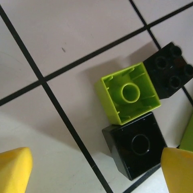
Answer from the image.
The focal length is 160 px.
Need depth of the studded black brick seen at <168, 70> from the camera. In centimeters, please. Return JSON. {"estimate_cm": 11.4}
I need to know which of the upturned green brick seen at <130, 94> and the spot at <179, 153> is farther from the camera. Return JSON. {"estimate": "upturned green brick seen at <130, 94>"}
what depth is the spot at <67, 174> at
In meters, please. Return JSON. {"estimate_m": 0.107}
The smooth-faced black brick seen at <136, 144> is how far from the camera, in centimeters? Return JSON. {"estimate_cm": 10.1}
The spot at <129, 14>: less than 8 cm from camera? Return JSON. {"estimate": false}
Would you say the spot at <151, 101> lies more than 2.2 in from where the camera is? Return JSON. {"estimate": true}
